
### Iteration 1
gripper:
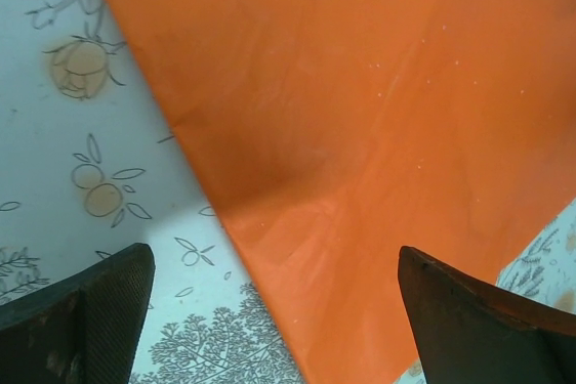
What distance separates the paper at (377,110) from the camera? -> 7.4in
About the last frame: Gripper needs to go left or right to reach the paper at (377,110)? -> Right

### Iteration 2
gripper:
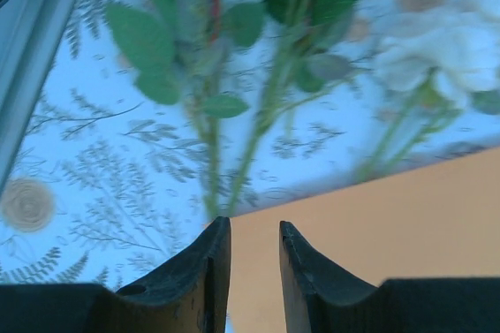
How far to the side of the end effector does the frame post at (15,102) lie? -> Left: 7.0in

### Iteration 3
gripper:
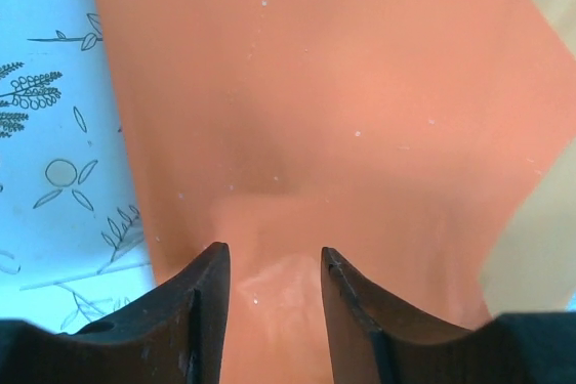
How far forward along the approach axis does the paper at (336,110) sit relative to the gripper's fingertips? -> 2.6in

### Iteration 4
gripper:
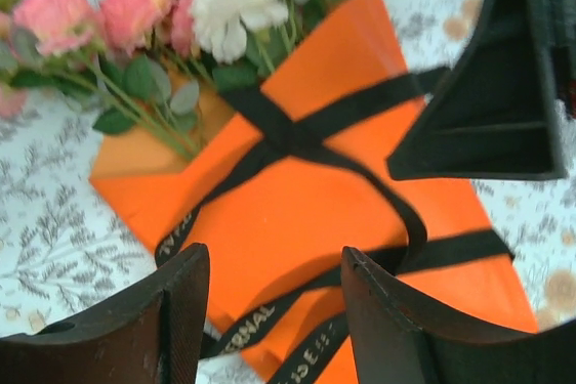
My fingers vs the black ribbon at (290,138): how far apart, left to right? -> Right: 0.5in

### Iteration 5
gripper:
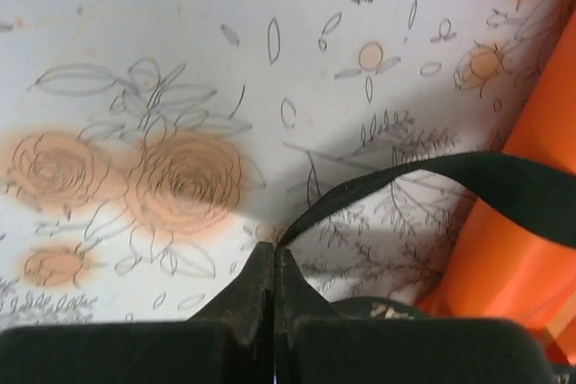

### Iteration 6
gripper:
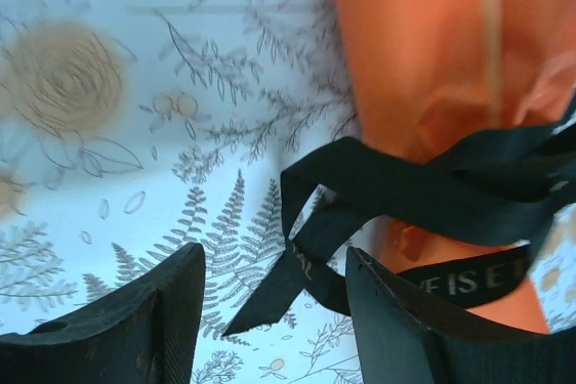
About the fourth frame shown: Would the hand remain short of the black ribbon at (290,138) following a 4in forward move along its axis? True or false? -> True
